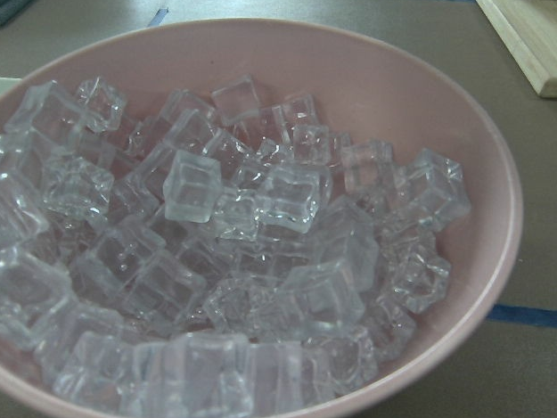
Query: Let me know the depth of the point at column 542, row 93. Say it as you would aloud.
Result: Thirty-four centimetres.
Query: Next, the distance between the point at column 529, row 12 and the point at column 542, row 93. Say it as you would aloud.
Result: Thirteen centimetres.
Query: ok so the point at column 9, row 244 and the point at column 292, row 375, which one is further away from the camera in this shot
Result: The point at column 9, row 244.
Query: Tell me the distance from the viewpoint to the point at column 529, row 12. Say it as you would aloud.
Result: Forty-one centimetres.
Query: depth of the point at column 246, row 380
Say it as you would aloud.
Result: Eleven centimetres.
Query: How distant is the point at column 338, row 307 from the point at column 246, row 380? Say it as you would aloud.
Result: Five centimetres.
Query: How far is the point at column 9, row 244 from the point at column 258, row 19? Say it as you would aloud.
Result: Sixteen centimetres.
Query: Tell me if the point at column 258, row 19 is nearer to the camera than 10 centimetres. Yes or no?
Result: No.
